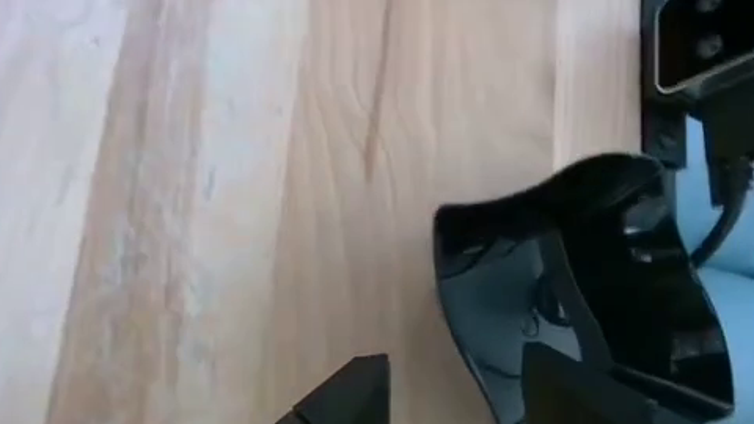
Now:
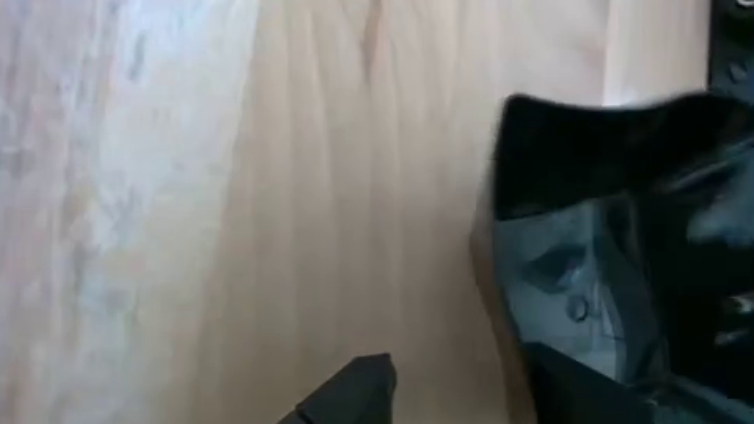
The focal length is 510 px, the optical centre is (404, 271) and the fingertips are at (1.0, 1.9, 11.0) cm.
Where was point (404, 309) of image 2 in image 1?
[405, 342]
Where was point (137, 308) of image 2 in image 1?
[215, 354]
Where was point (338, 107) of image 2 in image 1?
[348, 200]
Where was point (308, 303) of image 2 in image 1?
[334, 343]
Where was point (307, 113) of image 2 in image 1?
[326, 208]
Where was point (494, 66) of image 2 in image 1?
[465, 156]
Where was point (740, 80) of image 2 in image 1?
[669, 148]
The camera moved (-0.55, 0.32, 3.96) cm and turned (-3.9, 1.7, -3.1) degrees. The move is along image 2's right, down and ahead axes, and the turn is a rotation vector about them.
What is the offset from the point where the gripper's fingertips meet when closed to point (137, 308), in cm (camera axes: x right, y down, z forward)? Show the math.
In image 1: (215, 354)
Lens distortion: small
With the camera's turn undone = (215, 354) rotated by (3.9, -1.7, 3.1) degrees = (196, 309)
Parallax in x = 196 - 137 = 59 px
Pixels from centre = 196 - 404 = -208 px
Depth = (focal length × move right - pixels from centre × move ahead) / parallax = (510 × (-0.55) - (-208) × 3.96) / 59 = (-280.5 - (-823.68)) / 59 = 543.18 / 59 = 9.2 cm
Right of the camera = (x - centre x) × depth / focal length = (137 - 404) × 9.2 / 510 = -4.8 cm
Down from the camera = (y - centre y) × depth / focal length = (308 - 271) × 9.2 / 510 = 0.7 cm
From the fingertips = (right, down, depth) - fingertips = (-4.8, 0.7, 9.2) - (1.0, 1.9, 11.0) = (-5.8, -1.2, -1.8) cm
Would the fingertips close on that exact spot? no
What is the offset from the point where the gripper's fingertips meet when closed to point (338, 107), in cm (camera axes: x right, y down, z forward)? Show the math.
In image 1: (348, 200)
Lens distortion: small
With the camera's turn undone = (348, 200) rotated by (3.9, -1.7, 3.1) degrees = (337, 161)
Parallax in y = 161 - 107 = 54 px
Pixels from centre = 161 - 271 = -110 px
Depth = (focal length × move down - pixels from centre × move ahead) / parallax = (510 × 0.32 - (-110) × 3.96) / 54 = (163.2 - (-435.6)) / 54 = 598.8 / 54 = 11.1 cm
Right of the camera = (x - centre x) × depth / focal length = (338 - 404) × 11.1 / 510 = -1.4 cm
Down from the camera = (y - centre y) × depth / focal length = (107 - 271) × 11.1 / 510 = -3.6 cm
From the fingertips = (right, down, depth) - fingertips = (-1.4, -3.6, 11.1) - (1.0, 1.9, 11.0) = (-2.4, -5.5, 0.1) cm
Would the fingertips close on that exact spot? no
